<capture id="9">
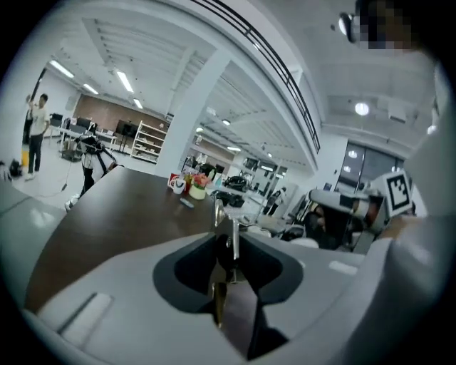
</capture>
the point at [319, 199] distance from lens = 0.15m.
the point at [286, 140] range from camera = 2.89m.
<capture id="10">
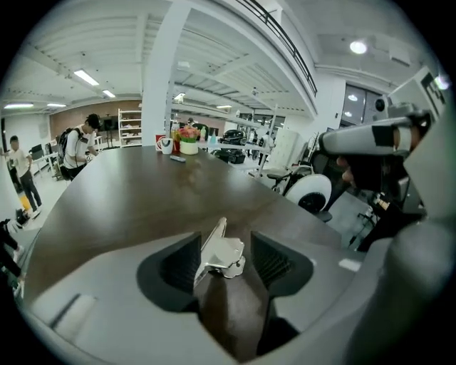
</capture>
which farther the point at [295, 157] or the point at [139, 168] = The point at [295, 157].
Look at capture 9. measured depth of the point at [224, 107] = 2.47m.
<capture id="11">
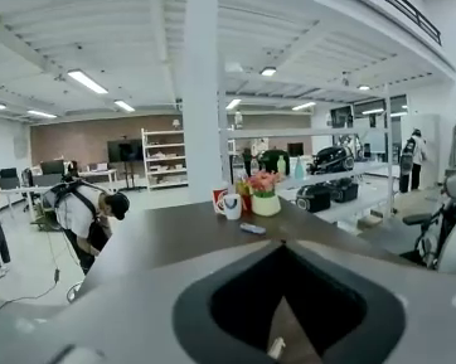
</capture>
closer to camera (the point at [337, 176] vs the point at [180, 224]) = The point at [180, 224].
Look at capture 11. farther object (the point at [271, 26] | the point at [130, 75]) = The point at [130, 75].
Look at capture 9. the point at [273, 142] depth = 3.49m.
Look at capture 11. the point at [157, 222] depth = 0.84m.
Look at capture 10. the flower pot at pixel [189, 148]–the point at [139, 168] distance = 0.34m.
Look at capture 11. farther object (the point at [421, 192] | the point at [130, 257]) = The point at [421, 192].
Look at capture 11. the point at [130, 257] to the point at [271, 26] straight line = 2.54m.
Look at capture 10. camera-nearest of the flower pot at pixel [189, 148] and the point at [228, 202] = The point at [228, 202].
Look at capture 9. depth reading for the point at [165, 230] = 0.35m.
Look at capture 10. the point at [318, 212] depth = 0.57m.
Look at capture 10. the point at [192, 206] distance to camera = 0.27m.
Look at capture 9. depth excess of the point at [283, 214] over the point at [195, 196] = 3.77m.
